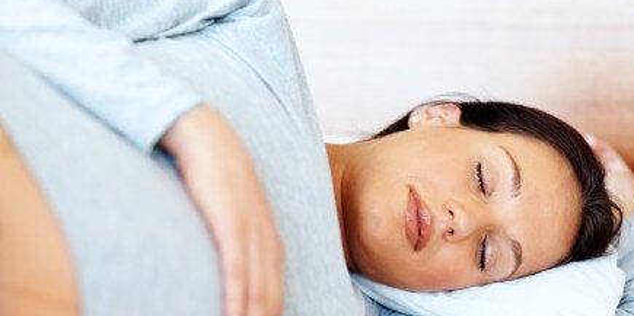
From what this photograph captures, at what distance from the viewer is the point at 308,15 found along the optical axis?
1897 mm

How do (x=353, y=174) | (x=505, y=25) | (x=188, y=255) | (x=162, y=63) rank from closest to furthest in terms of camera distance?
(x=188, y=255) → (x=162, y=63) → (x=353, y=174) → (x=505, y=25)

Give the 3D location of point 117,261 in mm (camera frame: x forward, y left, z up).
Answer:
(906, 153, -79)

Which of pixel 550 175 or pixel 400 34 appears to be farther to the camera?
pixel 400 34

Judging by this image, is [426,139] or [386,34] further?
[386,34]

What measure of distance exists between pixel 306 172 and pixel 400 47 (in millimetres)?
736

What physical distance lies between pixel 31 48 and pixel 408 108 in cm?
94

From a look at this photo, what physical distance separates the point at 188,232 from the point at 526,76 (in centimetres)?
100

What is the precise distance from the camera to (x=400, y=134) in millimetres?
1424

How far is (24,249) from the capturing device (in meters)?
0.87

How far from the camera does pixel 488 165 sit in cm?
138

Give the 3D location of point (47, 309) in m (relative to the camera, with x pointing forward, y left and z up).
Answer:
(0.88, 0.20, -0.11)

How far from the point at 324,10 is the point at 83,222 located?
1.05 meters

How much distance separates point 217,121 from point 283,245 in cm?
12

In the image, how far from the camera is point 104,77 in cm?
102

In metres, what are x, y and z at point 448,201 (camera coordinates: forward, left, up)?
(1.33, -0.15, -0.05)

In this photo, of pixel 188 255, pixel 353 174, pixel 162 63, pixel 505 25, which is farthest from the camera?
pixel 505 25

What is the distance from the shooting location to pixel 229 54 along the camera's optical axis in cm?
125

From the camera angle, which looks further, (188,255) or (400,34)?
(400,34)

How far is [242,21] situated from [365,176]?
0.23 m

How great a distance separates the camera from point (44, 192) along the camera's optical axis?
90 cm

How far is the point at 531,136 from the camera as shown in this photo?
1.47 meters

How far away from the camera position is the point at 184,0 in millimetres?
1255
